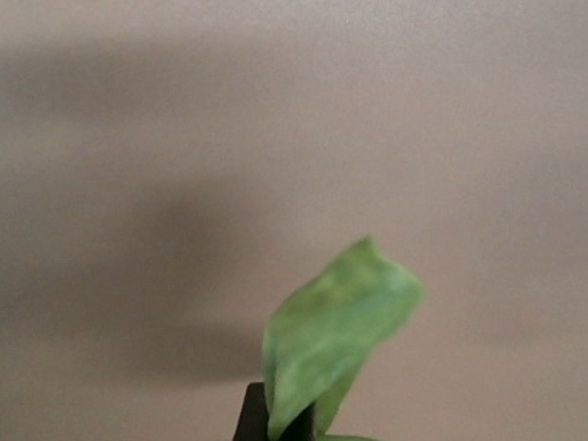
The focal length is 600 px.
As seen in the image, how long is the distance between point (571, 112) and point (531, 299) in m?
0.09

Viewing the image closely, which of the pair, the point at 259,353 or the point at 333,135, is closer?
the point at 333,135

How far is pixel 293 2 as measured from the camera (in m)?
0.23

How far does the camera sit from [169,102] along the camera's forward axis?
0.787ft

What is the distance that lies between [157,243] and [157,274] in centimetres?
1.5

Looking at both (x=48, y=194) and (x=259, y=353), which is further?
(x=259, y=353)

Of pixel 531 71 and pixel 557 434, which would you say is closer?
pixel 531 71

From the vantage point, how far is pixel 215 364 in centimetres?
28.4

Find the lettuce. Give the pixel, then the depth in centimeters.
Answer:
[336,333], 12.7 centimeters

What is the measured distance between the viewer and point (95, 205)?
0.25m

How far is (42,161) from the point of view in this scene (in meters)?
0.24

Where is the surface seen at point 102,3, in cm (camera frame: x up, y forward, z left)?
(8.2, 22.5, 7.2)

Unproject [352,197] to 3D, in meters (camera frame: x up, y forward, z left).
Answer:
(0.010, 0.259, -0.025)

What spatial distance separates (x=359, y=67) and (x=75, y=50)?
111 mm

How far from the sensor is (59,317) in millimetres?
270

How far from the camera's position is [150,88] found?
0.24m

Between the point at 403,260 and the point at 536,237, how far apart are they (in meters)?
0.06

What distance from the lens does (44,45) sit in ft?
0.75
